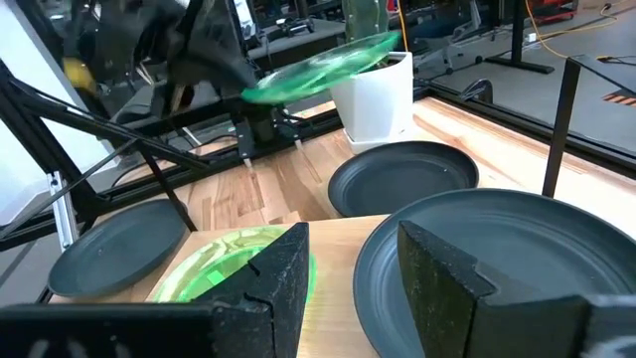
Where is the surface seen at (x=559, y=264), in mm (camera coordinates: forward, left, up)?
(246, -182, -66)

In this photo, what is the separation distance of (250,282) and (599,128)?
2459mm

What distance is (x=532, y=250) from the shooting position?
10.38 inches

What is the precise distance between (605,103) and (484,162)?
2334mm

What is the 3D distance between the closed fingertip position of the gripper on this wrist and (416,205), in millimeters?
213

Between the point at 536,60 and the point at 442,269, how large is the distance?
3.664m

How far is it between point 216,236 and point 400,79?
1.161ft

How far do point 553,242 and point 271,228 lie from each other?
26.2 cm

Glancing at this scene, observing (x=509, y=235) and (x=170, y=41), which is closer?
(x=509, y=235)

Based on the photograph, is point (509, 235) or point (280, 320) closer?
point (280, 320)

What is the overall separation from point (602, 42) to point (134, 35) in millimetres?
3979

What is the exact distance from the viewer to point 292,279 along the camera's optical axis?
7.5 centimetres

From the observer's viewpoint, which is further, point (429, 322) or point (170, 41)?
point (170, 41)

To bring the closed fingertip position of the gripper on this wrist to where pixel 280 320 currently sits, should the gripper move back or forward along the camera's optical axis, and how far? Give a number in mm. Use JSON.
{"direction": "back", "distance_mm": 44}

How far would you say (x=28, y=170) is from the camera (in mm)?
2798

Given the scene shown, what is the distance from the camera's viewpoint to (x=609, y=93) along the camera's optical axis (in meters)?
2.181

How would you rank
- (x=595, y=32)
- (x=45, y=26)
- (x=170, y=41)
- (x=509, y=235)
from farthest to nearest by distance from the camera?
1. (x=595, y=32)
2. (x=45, y=26)
3. (x=170, y=41)
4. (x=509, y=235)

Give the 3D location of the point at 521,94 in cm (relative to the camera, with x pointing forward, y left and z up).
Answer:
(248.2, -153.4, 65.4)

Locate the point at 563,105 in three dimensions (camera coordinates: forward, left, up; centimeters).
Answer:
(25.9, -19.5, 5.9)

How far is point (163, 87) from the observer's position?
1.159ft

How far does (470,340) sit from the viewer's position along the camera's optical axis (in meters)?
0.062

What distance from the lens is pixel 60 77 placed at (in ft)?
9.651

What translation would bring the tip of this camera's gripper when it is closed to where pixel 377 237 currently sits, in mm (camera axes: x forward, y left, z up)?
(177, -36, -33)

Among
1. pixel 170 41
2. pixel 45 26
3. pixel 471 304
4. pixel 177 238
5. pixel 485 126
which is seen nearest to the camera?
pixel 471 304

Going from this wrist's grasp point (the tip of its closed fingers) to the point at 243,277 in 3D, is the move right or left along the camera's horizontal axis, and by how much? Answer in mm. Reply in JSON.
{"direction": "left", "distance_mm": 27}

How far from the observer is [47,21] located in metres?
2.808

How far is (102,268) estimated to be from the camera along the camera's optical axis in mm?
468
